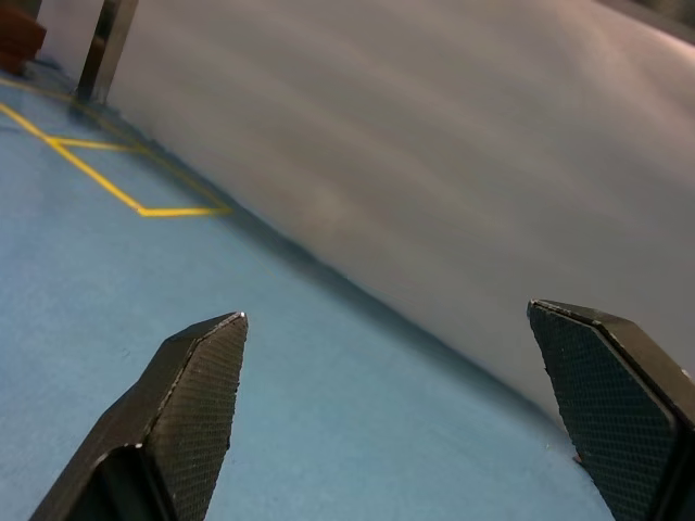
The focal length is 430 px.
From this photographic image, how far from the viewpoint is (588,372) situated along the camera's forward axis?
3.08 inches

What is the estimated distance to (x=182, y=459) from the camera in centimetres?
6.9

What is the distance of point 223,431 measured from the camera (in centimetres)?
8.7

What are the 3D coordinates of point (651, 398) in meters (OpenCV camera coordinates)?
(0.045, 0.020, 0.063)

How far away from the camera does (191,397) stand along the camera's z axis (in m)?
0.07

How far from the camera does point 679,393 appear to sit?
6.2 centimetres

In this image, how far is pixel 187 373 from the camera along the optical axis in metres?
0.07

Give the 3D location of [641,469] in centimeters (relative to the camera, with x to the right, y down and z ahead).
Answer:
(4.5, 3.1, 6.4)

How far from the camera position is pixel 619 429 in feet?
0.23

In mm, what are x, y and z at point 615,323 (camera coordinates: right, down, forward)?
(48, 11, 77)

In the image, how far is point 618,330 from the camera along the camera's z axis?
0.246 ft

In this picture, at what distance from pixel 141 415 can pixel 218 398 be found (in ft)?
0.08

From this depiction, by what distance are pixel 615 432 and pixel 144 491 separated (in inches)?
2.94

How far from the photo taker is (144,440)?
2.35 inches

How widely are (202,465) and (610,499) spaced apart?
0.07 m
